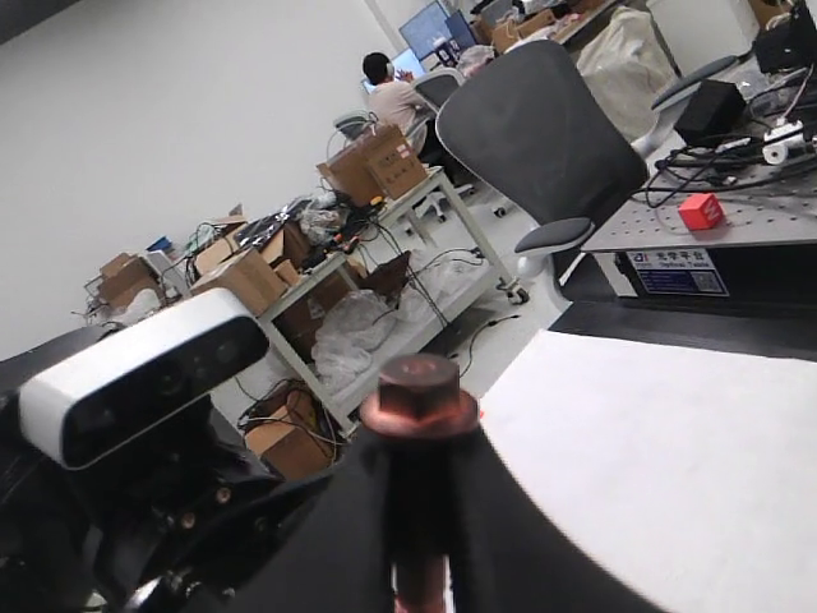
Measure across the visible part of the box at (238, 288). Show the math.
Physical size ≈ 22.5 cm
Edges: (219, 266), (260, 313)
Size in the image = √((260 - 219)² + (313 - 266)²) = 62 px
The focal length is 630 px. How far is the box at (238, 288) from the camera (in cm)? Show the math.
Depth = focal length × physical size / size in the image = 630 × 22.5 / 62 = 228.6 cm
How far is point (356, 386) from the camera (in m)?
2.538
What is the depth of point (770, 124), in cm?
82.1
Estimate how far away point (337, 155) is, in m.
2.699
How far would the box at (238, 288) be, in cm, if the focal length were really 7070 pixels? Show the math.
Depth = focal length × physical size / size in the image = 7070 × 22.5 / 62 = 2565.7 cm
